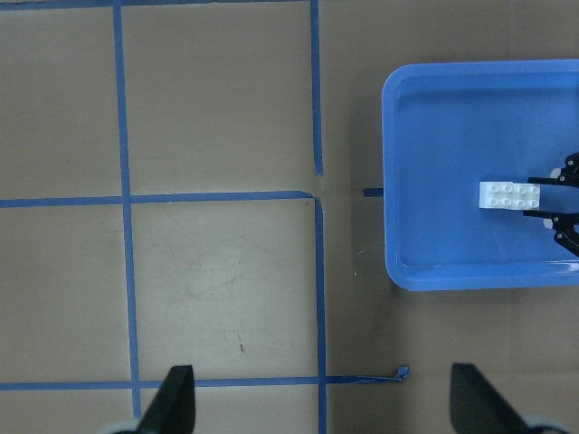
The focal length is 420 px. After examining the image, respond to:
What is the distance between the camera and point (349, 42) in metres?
0.512

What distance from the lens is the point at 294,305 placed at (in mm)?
535

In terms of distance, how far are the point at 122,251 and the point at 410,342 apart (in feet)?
1.259

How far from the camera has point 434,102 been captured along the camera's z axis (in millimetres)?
516

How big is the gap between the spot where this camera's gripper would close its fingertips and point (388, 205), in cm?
35.8

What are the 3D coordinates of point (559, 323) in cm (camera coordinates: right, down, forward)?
(34.2, 13.4, 53.5)

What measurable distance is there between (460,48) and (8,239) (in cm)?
61.1

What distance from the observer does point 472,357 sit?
1.767 feet

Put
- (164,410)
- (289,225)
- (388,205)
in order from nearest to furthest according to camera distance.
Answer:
(164,410)
(388,205)
(289,225)

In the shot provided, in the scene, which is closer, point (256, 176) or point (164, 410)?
point (164, 410)

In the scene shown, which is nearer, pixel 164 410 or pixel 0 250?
pixel 164 410

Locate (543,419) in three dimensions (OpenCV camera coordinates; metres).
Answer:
(0.326, 0.261, 0.541)

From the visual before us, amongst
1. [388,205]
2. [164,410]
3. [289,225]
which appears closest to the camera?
[164,410]

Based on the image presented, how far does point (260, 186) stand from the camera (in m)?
0.525

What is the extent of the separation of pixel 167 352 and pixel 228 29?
412 mm

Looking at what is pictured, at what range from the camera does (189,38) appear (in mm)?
512

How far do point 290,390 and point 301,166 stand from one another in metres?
0.287

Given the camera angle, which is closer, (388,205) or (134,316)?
(388,205)

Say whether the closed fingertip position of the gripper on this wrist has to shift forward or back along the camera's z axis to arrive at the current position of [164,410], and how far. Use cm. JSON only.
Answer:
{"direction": "back", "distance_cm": 4.5}

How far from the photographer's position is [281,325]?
1.760 feet

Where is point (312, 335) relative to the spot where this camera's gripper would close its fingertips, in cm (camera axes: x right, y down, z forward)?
(1.4, 9.3, 37.7)

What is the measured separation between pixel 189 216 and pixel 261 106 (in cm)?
16.4

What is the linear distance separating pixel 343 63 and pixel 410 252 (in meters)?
0.249

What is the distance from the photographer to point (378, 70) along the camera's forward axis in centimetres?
51.4

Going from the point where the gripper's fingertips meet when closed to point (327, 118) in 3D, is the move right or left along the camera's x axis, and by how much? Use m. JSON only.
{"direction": "right", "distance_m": 0.032}

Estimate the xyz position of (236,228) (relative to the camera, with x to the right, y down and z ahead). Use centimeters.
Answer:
(-7.0, 1.2, 52.8)

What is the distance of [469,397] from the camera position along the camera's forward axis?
0.424 feet
